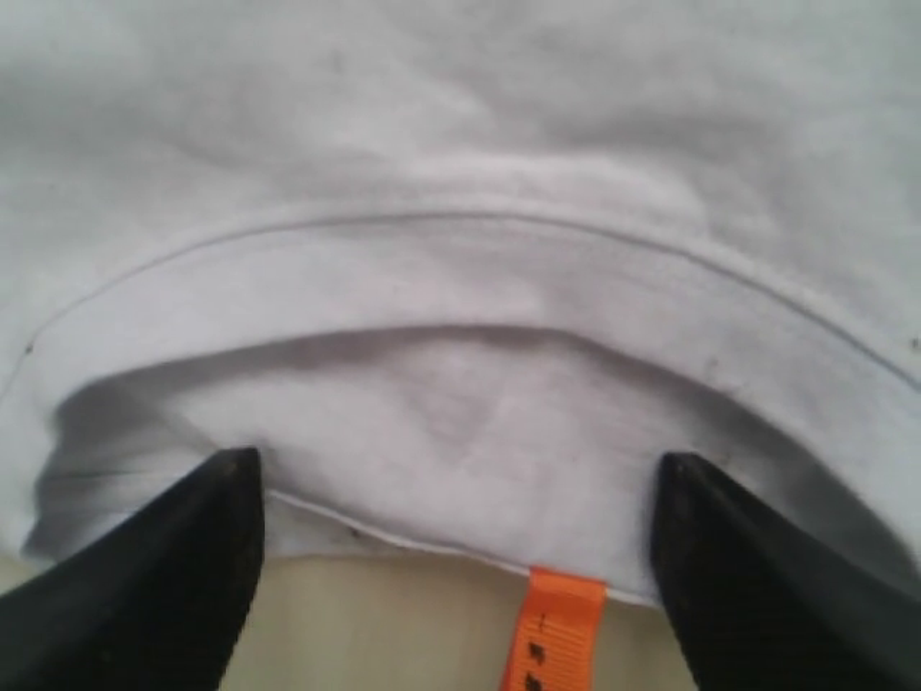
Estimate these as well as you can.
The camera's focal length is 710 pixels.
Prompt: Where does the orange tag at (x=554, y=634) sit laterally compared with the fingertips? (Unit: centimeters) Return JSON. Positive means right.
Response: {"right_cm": 1.4}

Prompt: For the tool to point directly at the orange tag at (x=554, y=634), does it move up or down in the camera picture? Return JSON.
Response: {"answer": "down"}

